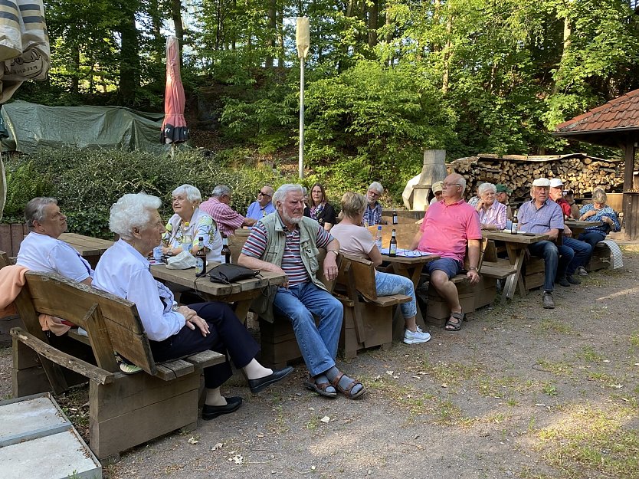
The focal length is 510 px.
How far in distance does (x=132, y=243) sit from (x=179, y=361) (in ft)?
2.20

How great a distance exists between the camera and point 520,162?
12.7 meters

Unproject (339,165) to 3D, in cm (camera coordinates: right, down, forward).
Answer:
(55, -209, 1420)

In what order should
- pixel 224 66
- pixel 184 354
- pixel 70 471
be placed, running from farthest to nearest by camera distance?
pixel 224 66
pixel 184 354
pixel 70 471

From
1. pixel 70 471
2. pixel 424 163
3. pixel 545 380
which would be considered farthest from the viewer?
pixel 424 163

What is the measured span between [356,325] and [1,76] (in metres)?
2.85

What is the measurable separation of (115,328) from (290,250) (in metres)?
1.53

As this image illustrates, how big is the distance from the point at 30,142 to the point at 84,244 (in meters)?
7.93

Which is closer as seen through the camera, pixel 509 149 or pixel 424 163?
pixel 424 163

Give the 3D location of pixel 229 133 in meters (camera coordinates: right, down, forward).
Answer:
(-2.68, -3.15, 15.09)

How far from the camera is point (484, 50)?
1591cm

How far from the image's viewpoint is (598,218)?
7547mm

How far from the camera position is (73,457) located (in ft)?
7.89

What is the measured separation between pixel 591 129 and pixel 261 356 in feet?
34.0

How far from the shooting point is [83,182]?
8.14 meters

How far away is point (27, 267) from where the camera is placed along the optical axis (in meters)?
2.97

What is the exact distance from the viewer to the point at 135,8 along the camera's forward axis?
15.9m

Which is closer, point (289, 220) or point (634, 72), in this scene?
point (289, 220)

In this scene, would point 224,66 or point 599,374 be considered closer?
point 599,374

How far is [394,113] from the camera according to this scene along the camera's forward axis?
1426 cm

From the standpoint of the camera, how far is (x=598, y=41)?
50.7 ft

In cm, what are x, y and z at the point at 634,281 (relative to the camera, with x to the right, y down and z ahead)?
(433, 58, 696)

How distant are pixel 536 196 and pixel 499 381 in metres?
3.56
